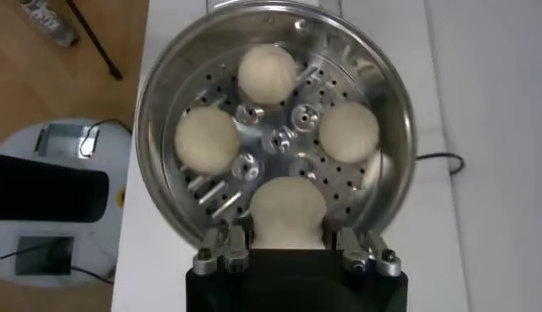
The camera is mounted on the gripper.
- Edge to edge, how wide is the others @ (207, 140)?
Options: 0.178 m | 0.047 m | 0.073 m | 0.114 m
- 0.073 m
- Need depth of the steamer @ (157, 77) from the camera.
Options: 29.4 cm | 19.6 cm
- 29.4 cm
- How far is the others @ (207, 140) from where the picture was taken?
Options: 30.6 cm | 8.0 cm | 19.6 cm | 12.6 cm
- 30.6 cm
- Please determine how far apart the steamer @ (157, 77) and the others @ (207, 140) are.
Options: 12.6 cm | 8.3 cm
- 8.3 cm
